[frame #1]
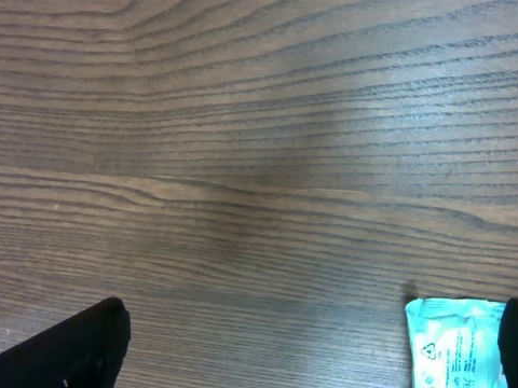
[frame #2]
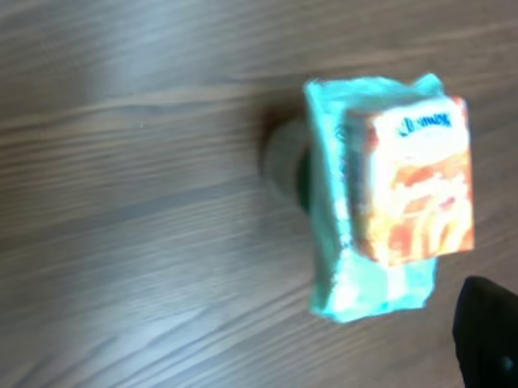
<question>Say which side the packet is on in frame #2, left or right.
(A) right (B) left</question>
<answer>A</answer>
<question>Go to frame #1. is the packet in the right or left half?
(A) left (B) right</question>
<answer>B</answer>
